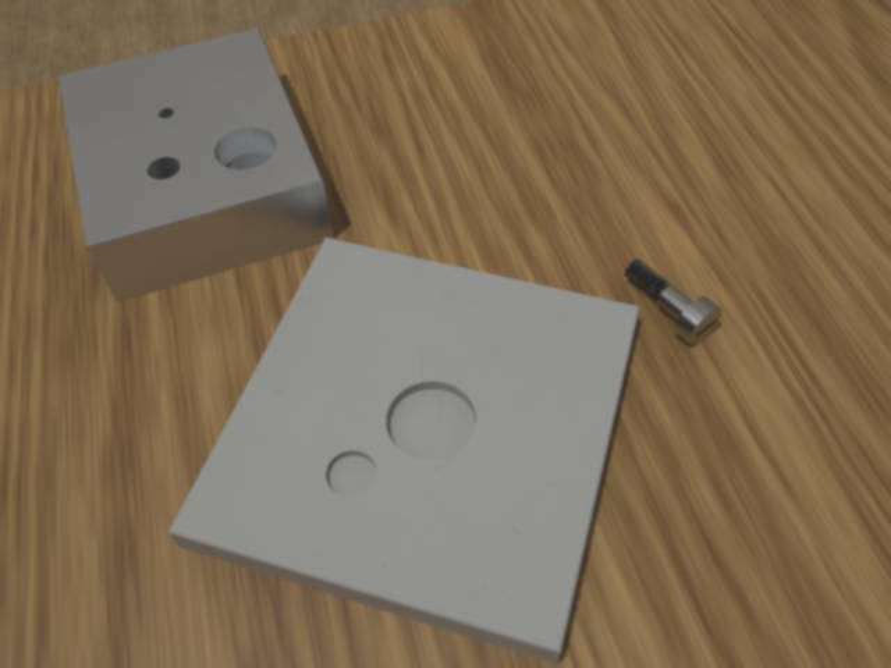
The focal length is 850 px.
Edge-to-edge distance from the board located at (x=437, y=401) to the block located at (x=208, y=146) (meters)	0.008
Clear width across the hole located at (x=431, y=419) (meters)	0.027
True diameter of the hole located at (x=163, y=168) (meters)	0.012
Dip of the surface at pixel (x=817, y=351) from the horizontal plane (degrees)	0
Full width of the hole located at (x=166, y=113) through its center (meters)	0.006
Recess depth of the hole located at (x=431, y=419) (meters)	0.005
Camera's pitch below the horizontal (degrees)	54
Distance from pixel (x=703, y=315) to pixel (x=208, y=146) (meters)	0.180
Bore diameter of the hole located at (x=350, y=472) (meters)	0.015
